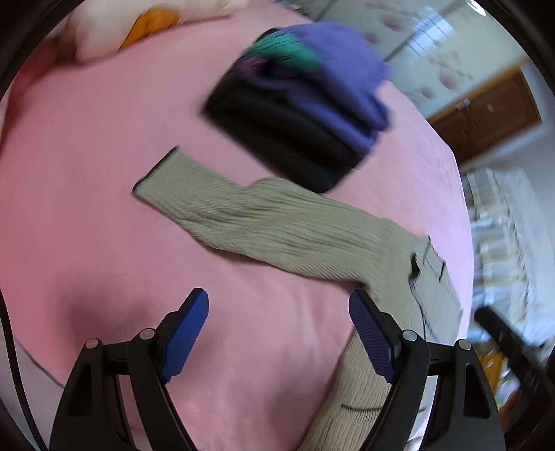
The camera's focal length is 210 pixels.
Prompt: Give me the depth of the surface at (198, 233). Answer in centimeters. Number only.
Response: 24.2

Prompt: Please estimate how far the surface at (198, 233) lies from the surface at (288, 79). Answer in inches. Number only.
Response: 9.4

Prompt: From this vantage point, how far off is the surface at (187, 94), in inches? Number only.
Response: 11.4

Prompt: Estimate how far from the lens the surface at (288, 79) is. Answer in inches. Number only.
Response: 9.2

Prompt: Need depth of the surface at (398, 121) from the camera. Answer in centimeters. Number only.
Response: 69.3

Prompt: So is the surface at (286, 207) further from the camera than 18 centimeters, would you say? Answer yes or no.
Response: yes

